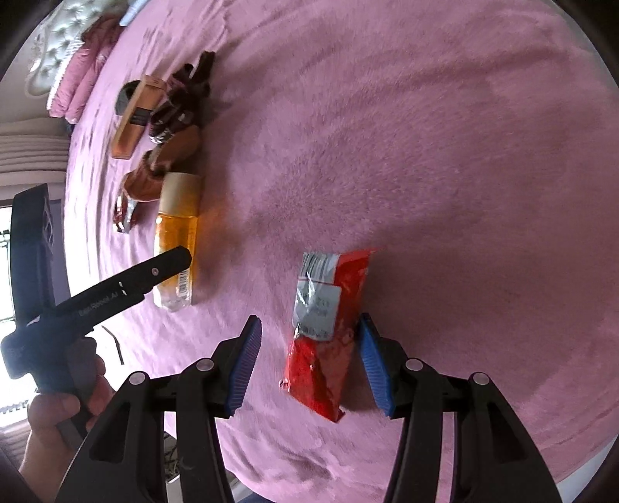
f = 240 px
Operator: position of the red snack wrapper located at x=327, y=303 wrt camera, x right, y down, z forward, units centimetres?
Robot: (0.9, 2.0, 10.8)
